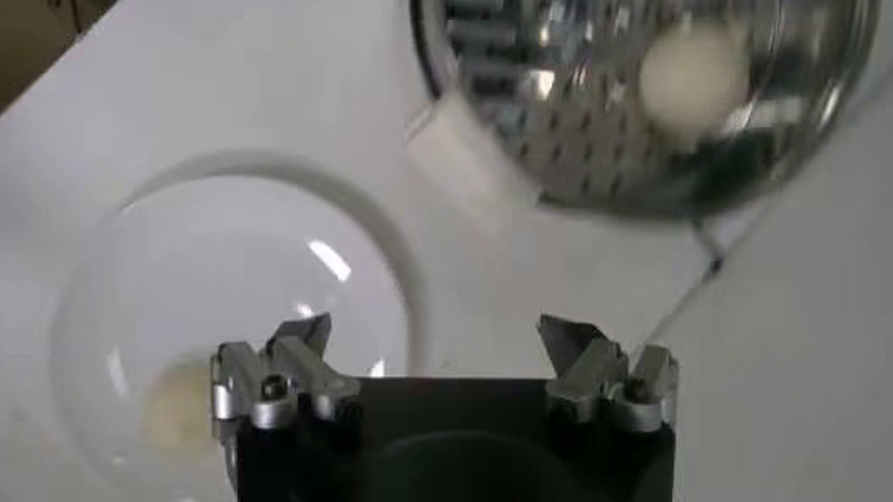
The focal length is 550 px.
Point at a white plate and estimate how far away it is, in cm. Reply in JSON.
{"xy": [231, 255], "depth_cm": 49.3}
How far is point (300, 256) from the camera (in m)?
0.503
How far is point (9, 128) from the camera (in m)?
0.456
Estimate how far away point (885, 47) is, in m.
0.586
